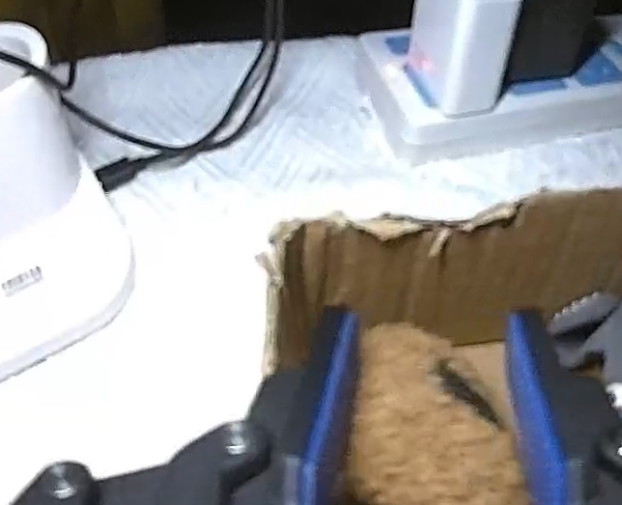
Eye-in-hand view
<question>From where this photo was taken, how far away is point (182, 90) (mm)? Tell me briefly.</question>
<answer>Depth: 269 millimetres.</answer>
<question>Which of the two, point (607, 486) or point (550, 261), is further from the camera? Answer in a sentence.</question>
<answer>Point (550, 261) is further away.</answer>
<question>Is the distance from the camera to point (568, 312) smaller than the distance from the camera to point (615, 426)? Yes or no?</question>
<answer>No</answer>
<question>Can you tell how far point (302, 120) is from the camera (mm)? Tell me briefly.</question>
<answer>Depth: 269 millimetres.</answer>
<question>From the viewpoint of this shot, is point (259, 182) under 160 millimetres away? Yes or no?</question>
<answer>No</answer>
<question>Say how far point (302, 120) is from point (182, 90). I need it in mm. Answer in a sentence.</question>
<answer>The distance is about 60 millimetres.</answer>
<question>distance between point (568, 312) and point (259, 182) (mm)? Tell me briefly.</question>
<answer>Straight line: 133 millimetres.</answer>
